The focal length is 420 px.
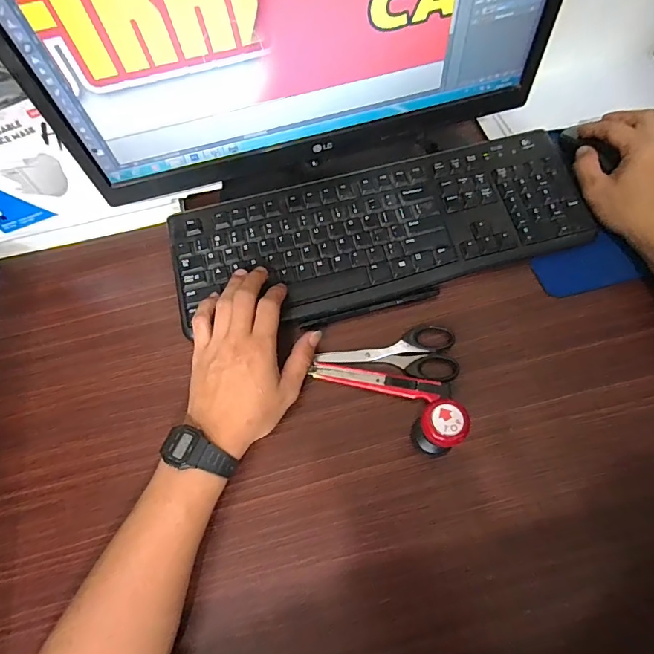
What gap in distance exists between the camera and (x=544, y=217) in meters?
0.440

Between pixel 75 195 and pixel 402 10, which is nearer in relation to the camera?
pixel 402 10

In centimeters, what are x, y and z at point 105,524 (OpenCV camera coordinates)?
(-19.5, 17.3, 36.5)

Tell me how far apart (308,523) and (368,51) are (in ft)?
1.303

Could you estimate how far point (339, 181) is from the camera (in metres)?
0.466

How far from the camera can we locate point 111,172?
384mm

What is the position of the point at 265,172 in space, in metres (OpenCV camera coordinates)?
(-0.074, -0.186, 0.501)

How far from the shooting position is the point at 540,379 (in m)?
0.426

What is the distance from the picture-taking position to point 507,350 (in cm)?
43.3

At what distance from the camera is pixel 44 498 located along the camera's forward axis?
14.45 inches

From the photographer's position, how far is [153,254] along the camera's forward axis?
1.584 ft

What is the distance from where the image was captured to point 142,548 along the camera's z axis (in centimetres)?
30.4

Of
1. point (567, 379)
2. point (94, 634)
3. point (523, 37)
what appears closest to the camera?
point (94, 634)

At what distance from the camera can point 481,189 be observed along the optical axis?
0.453 meters

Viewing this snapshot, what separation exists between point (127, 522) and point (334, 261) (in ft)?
0.965

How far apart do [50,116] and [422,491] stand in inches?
17.08

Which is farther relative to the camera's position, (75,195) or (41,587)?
(75,195)

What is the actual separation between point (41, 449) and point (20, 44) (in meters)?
0.323

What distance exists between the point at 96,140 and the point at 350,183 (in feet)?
0.812

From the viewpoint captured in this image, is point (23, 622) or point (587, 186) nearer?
point (23, 622)

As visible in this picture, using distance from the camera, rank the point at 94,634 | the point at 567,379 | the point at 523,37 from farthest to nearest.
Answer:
the point at 567,379, the point at 523,37, the point at 94,634

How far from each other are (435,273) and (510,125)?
9.68 inches

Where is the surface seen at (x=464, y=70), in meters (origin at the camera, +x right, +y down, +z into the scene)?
(0.127, -0.237, 0.385)
